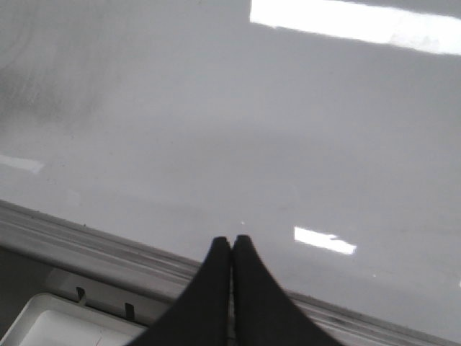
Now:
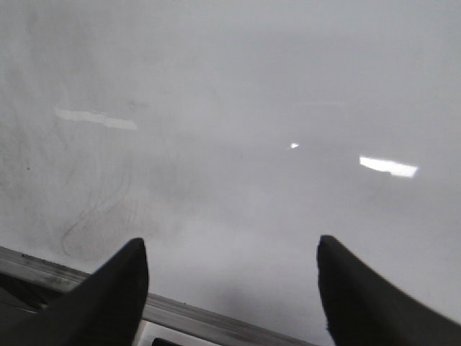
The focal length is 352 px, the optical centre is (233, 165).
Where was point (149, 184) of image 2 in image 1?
[58, 41]
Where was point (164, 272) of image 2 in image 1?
[59, 175]
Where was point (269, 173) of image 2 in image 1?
[236, 29]
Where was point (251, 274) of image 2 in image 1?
[195, 177]
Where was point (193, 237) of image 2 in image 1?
[113, 120]
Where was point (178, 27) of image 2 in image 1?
out of view
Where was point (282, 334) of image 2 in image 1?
hidden
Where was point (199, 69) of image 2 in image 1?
out of view
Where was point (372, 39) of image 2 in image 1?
out of view
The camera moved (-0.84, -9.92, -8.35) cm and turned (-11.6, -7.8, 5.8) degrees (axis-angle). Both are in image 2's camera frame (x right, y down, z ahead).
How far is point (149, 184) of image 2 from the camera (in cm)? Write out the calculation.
In image 1: (58, 41)
Lens distortion: small
Corrected for the turn = (58, 41) rotated by (11.6, 7.8, -5.8) degrees = (86, -18)
Parallax in y = -18 - 184 = -202 px
Pixels from centre = -18 - 165 = -183 px
Depth = (focal length * move down - pixels from centre * move ahead) / parallax = (352 * (-9.92) - (-183) * (-8.35)) / (-202) = (-3491.84 - 1528.05) / (-202) = -5019.89 / (-202) = 24.9 cm
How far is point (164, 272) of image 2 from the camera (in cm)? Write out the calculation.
In image 1: (59, 175)
Lens distortion: small
Corrected for the turn = (59, 175) rotated by (11.6, 7.8, -5.8) degrees = (112, 119)
Parallax in y = 119 - 272 = -153 px
Pixels from centre = 119 - 165 = -46 px
Depth = (focal length * move down - pixels from centre * move ahead) / parallax = (352 * (-9.92) - (-46) * (-8.35)) / (-153) = (-3491.84 - 384.1) / (-153) = -3875.94 / (-153) = 25.3 cm
